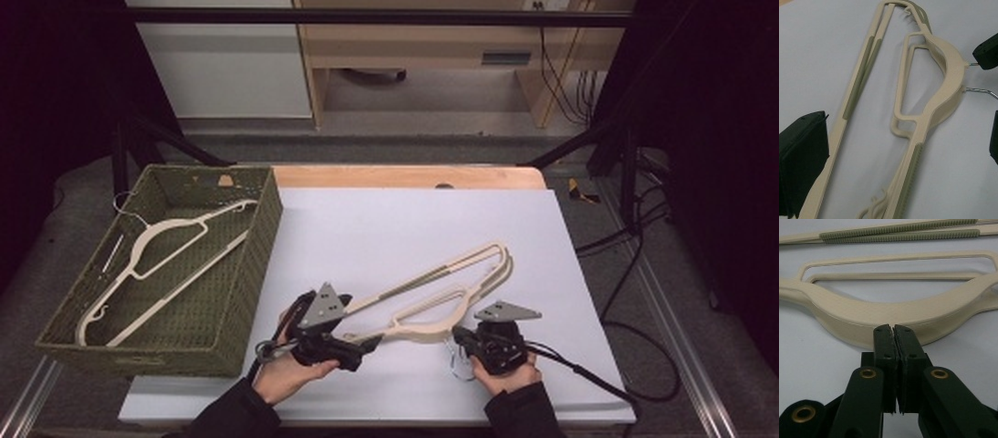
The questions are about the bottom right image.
Q: Which one is more distant from the lens: point [940, 322] or the ribbed green strips located at [896, 232]? Answer in a sentence.
A: The ribbed green strips located at [896, 232] are the farther one.
Q: Which is the closer of the two, point [993, 270] or point [834, 392]? Answer in a sentence.
A: That's point [834, 392].
Q: If I'm looking through this camera, how far away is point [813, 352]? I need it in cm. Tell me briefly.
A: Looks like 14.6 cm.
Q: Say the depth of point [896, 387]. I need it in cm. Answer in a sentence.
A: It's roughly 7.9 cm from the lens.
